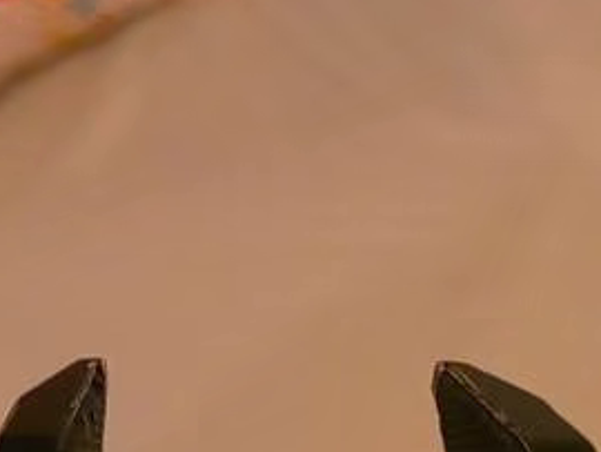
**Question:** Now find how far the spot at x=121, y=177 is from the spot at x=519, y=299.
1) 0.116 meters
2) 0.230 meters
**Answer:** 2)

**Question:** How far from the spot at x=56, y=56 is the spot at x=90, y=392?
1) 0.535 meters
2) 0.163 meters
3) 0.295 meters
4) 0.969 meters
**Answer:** 1)

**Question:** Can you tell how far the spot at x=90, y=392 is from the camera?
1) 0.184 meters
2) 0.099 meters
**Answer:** 2)

